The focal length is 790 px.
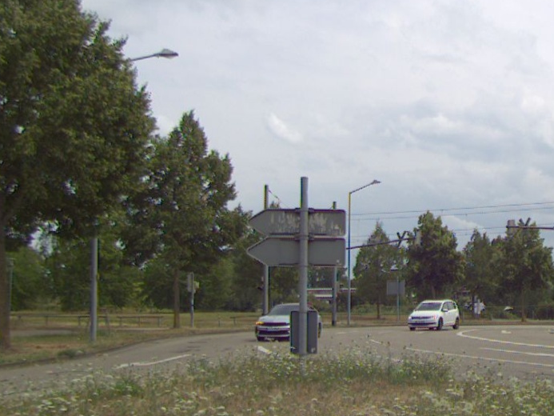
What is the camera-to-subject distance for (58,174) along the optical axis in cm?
2295

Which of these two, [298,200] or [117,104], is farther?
[117,104]

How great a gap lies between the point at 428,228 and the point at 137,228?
3067 centimetres

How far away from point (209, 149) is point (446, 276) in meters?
30.8

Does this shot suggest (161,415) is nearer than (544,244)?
Yes

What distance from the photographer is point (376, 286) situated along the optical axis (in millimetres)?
73447

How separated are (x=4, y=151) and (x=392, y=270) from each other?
5002 centimetres

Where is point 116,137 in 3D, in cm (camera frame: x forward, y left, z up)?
(2526, 467, 198)

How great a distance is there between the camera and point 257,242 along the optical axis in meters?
14.3

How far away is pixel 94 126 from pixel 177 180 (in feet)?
55.7

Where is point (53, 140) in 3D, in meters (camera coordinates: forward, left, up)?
(22.43, 5.72, 1.64)

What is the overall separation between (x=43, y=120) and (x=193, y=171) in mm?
20904

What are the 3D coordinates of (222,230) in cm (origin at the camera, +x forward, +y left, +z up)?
(4414, 281, -122)

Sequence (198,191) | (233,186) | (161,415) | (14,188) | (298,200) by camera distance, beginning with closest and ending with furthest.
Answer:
1. (161,415)
2. (298,200)
3. (14,188)
4. (198,191)
5. (233,186)

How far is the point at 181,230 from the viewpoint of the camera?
1598 inches

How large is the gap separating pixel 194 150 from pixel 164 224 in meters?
4.58

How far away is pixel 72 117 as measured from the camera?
73.1 feet

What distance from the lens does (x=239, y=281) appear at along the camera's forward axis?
221ft

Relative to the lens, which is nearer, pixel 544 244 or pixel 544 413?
pixel 544 413

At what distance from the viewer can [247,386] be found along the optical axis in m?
11.2

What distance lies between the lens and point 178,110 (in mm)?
45059

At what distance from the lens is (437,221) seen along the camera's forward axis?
68212 mm

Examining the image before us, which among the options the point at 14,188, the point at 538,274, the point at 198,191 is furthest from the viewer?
the point at 538,274
